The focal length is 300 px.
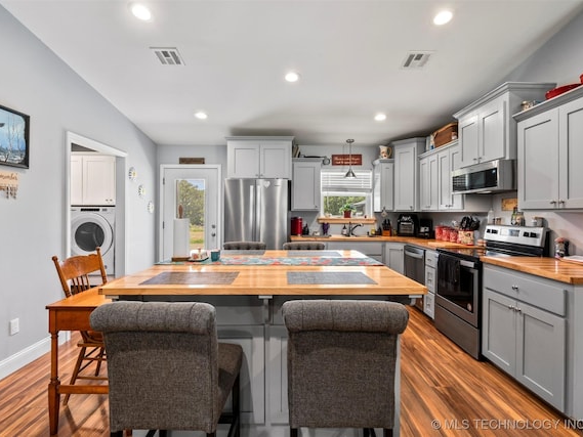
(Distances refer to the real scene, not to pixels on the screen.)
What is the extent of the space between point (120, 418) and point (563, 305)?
7.88ft

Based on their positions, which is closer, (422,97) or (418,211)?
(422,97)

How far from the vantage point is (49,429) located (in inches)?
68.7

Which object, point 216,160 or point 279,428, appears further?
point 216,160

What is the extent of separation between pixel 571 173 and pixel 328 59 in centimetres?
214

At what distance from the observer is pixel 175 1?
2143mm

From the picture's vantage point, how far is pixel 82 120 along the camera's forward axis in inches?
130

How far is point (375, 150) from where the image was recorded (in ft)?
17.6

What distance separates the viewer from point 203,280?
154 centimetres

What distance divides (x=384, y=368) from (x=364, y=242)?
11.6 ft

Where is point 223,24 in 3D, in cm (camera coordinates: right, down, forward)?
(-54, -155, 237)

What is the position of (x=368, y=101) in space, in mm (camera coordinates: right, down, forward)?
(941, -1432, 3658)

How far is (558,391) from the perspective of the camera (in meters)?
1.85

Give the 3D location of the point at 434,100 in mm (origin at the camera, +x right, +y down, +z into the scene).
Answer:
(1737, -1427, 3615)

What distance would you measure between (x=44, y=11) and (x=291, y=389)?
317 centimetres

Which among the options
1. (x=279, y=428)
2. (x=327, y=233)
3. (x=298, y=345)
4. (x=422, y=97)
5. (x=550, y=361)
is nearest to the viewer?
(x=298, y=345)

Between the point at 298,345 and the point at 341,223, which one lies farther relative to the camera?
the point at 341,223

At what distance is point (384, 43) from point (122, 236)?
13.4 feet

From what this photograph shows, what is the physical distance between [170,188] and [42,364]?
3.33 metres

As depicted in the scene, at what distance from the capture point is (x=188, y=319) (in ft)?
3.38

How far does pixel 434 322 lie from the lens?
3419 mm

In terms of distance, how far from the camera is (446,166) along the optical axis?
12.7ft

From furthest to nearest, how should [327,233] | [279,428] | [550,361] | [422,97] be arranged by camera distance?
[327,233]
[422,97]
[550,361]
[279,428]
